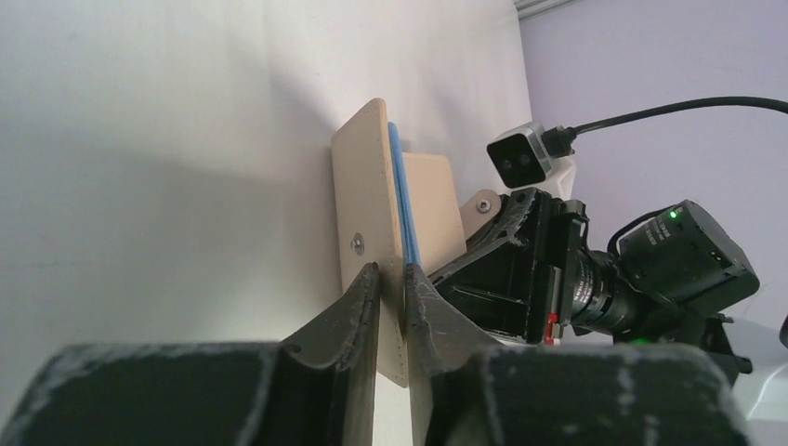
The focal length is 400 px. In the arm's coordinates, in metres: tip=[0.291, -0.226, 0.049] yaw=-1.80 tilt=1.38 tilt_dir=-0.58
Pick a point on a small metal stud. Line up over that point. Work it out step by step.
Small metal stud: at (357, 243)
Where the gripper would land: (296, 282)
Gap right in the image ≈ 0.006 m
Gap up in the image ≈ 0.015 m
Image right, in the arm's axes = (cos(yaw), sin(yaw)) = (cos(-1.80), sin(-1.80)) = (-0.227, -0.974)
Image up, in the arm's axes = (-sin(yaw), cos(yaw)) = (0.974, -0.227)
Move = gap right * image right + gap up * image up = 0.006 * (-0.227, -0.974) + 0.015 * (0.974, -0.227) = (0.013, -0.009) m
Goal = tip + move = (0.291, -0.226) + (0.013, -0.009) = (0.304, -0.235) m
Length of the move = sqrt(0.013^2 + (-0.009)^2) = 0.016 m
Lined up before the move (within 0.02 m)? 0.016 < 0.02, so yes
